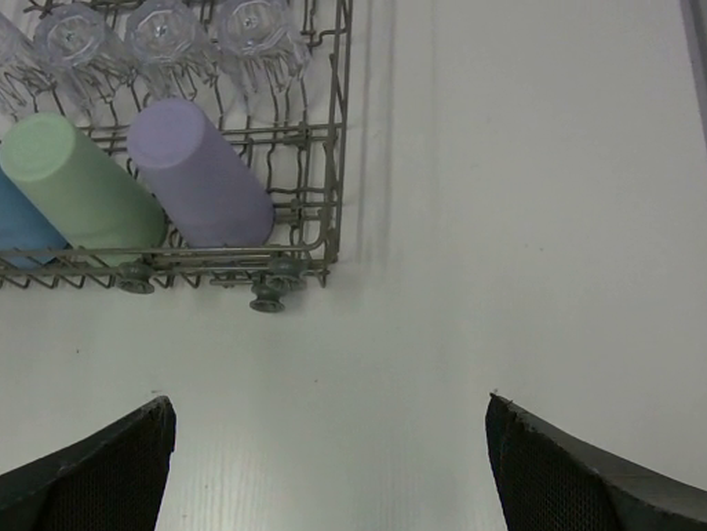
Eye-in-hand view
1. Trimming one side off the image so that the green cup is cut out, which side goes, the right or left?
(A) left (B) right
A
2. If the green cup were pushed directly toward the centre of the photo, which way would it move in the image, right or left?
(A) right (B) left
A
